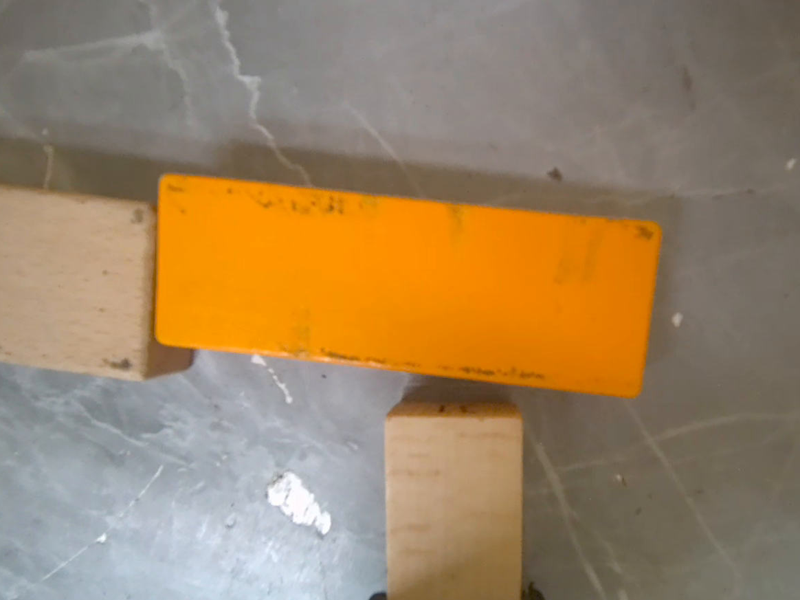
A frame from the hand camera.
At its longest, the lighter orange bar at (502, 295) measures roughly 8.6 centimeters.
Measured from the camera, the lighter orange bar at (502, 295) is 8.0 centimeters away.
